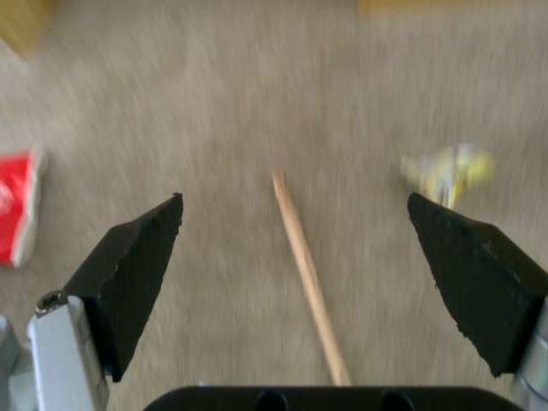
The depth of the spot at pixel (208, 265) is 34.2 centimeters.
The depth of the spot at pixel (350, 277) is 32.2 centimeters.
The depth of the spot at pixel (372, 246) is 33.1 centimeters.
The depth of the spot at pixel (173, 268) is 34.4 centimeters.
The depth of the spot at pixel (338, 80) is 41.5 centimeters.
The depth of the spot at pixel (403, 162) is 36.2 centimeters.
